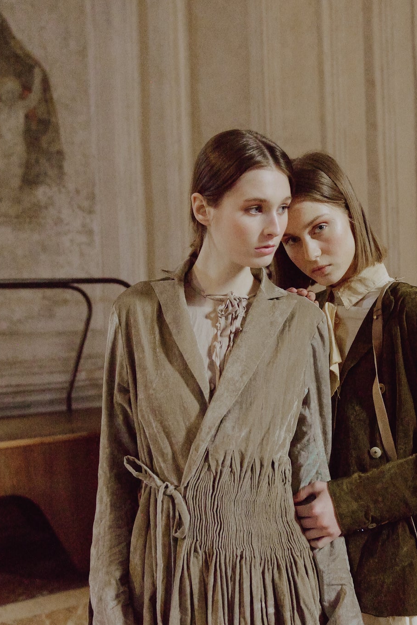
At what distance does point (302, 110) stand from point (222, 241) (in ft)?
11.6

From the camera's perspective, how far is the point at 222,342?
138 centimetres

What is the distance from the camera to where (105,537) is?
1.40 metres

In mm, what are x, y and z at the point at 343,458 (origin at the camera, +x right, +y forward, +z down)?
(280, 1494, 303)

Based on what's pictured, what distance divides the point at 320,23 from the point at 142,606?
394 centimetres

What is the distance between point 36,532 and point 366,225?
147 inches

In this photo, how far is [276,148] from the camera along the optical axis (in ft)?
4.45

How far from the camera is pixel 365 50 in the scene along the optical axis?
164 inches

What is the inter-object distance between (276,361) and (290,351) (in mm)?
34

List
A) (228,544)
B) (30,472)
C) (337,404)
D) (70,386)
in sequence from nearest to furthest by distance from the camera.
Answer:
(228,544) < (337,404) < (30,472) < (70,386)

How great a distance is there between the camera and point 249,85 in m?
5.18

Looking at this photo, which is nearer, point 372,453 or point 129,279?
point 372,453

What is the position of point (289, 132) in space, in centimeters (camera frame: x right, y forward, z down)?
(53, 477, -117)

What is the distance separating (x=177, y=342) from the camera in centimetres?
134

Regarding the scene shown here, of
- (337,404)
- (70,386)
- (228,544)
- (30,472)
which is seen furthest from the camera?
(70,386)

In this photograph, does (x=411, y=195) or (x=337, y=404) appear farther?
(x=411, y=195)

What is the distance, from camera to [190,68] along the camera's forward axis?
16.9 ft

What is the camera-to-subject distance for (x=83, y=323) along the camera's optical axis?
499 centimetres

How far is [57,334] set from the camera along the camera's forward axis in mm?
4892

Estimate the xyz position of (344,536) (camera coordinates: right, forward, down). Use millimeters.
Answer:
(274, 1446, 452)

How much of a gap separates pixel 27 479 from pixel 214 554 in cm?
256

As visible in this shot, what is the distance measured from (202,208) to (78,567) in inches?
113

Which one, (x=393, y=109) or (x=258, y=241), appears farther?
(x=393, y=109)
